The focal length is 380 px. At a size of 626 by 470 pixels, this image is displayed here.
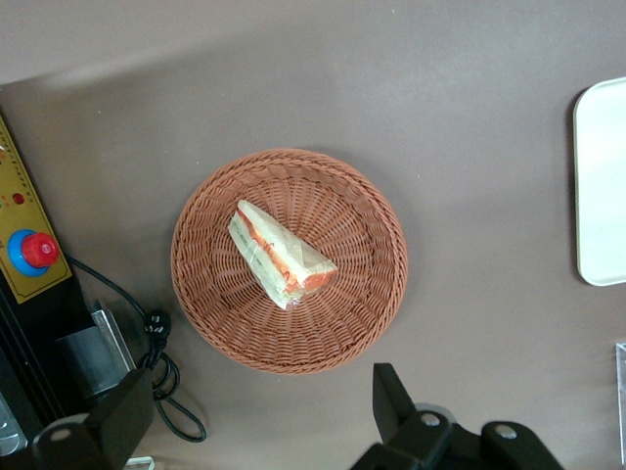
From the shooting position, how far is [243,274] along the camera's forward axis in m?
0.504

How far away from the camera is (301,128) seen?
484 mm

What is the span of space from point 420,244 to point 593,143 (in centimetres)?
25.1

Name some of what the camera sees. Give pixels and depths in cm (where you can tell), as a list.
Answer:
- black cable (161, 372)
- red button (29, 253): 43.2 cm
- round reddish-brown wicker basket (362, 295): 49.8 cm
- sandwich (279, 253): 43.5 cm
- cream tray (602, 187): 49.1 cm

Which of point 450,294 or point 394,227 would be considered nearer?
point 394,227

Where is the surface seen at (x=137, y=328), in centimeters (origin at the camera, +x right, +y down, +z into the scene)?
(-25.0, 12.4, 52.9)

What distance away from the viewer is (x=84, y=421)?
0.365 feet

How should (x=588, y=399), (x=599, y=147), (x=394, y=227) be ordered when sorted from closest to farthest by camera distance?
(x=394, y=227), (x=599, y=147), (x=588, y=399)

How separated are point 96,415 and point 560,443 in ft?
2.199

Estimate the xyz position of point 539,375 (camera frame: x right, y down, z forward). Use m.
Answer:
(0.322, 0.195, 0.543)

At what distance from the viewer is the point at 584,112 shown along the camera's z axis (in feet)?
1.549

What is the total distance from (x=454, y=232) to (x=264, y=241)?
255mm

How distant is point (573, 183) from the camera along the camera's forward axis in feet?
1.609

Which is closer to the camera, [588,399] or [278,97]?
[278,97]

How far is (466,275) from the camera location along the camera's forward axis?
1.706 feet

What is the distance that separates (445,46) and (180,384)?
576 mm

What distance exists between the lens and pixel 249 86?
0.474m

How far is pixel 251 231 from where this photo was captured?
17.94 inches
